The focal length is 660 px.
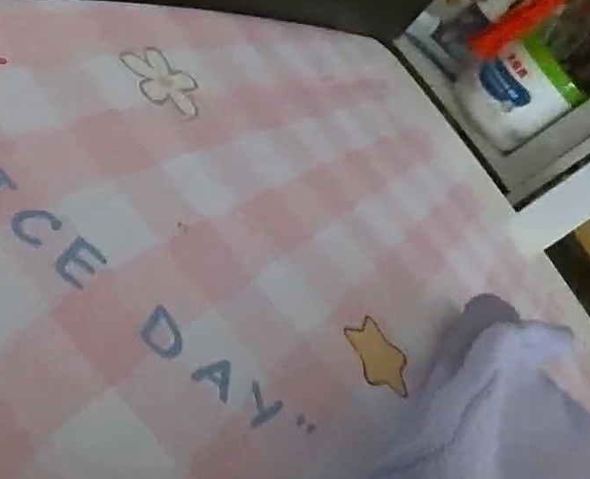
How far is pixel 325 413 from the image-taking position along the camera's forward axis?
20.3 centimetres

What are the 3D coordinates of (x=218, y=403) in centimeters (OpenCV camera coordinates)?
(-2.1, 4.3, 17.4)

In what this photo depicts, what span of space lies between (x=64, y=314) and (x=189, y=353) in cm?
3.8

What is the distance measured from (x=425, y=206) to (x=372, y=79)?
0.122 meters

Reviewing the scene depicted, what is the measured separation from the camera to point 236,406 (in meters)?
0.178

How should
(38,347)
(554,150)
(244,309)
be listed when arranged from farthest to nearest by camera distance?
(554,150), (244,309), (38,347)

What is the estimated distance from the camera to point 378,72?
47.7 cm

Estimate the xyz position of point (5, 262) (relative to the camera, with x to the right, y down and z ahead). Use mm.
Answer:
(-72, 2, 154)

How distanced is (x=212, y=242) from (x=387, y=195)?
6.04 inches

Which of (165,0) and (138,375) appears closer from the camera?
(138,375)

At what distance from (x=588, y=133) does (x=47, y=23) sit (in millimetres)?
495

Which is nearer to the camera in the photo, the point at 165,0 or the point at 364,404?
the point at 364,404

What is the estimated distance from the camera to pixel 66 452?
0.133 m

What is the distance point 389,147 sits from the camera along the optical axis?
0.395 m

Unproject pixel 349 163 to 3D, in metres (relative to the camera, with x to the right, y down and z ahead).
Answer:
(0.027, -0.039, 0.336)

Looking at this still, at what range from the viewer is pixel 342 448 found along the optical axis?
19.7cm

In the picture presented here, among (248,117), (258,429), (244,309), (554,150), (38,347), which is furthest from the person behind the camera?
(554,150)

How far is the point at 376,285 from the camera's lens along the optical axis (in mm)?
277

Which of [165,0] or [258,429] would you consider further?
[165,0]

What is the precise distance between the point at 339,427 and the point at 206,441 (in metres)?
0.055

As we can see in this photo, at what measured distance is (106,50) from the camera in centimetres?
24.0

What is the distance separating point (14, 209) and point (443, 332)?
20.1 cm

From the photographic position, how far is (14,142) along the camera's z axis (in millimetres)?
180
